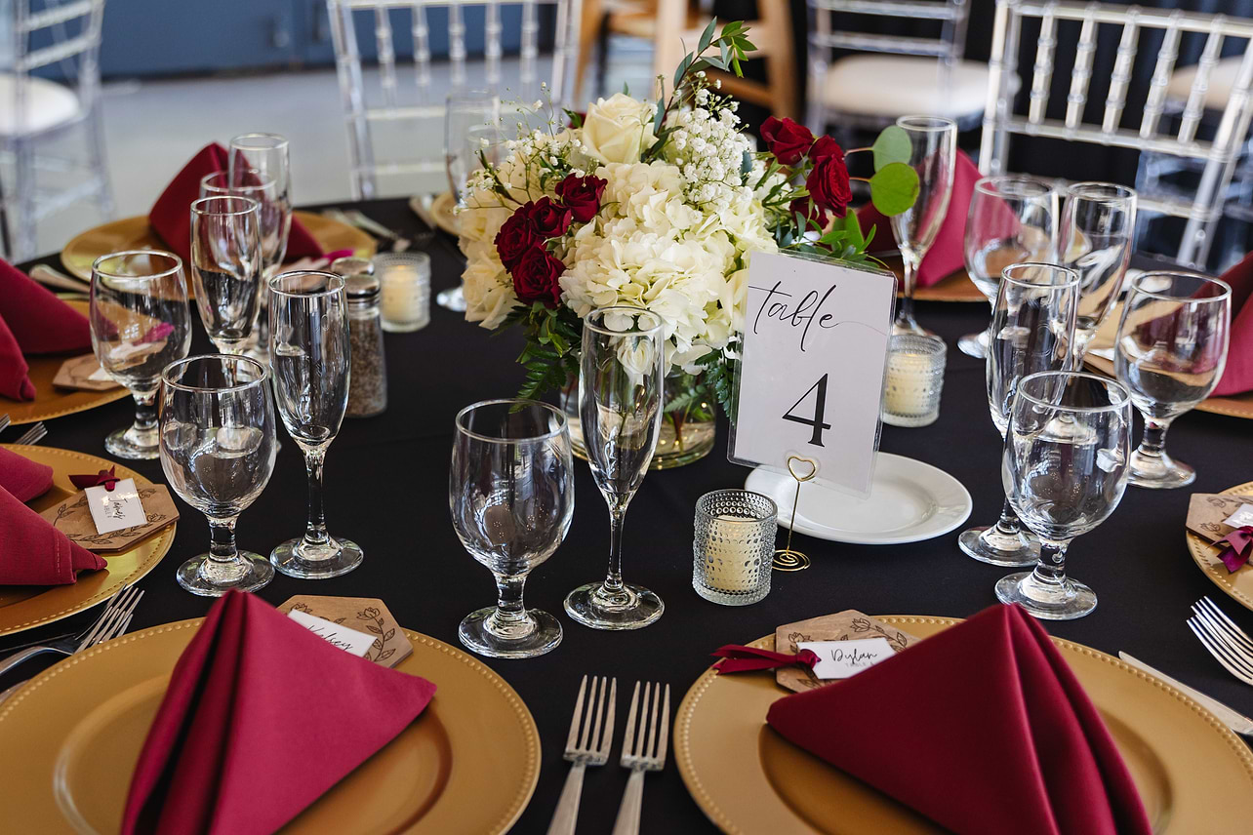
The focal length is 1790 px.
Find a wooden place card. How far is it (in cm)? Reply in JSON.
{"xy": [360, 622], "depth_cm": 125.3}
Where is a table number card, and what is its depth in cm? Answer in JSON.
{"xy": [813, 366], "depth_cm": 134.5}
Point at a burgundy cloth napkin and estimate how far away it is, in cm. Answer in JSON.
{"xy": [189, 191], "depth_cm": 187.8}
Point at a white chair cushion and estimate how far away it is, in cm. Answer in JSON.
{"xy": [904, 87], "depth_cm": 346.8}
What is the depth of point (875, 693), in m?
1.134
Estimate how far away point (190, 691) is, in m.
1.100
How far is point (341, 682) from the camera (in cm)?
113.7
